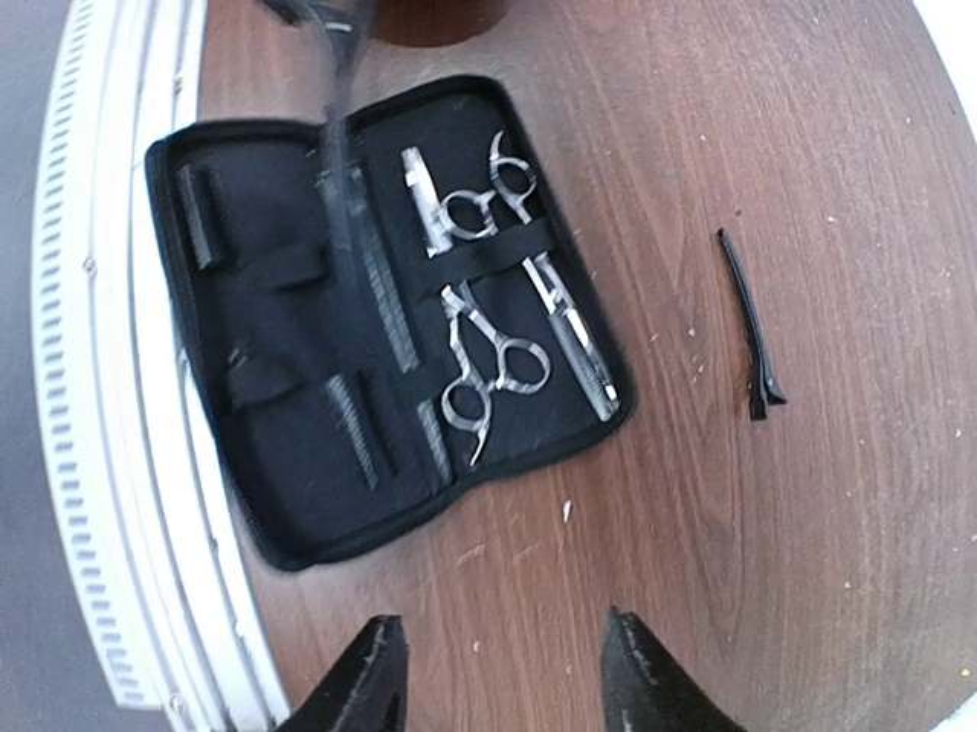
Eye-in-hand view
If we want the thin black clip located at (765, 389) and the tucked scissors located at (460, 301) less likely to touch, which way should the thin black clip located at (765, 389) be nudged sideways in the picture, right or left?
Right.
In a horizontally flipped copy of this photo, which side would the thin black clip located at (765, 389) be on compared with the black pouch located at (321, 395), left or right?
Left.
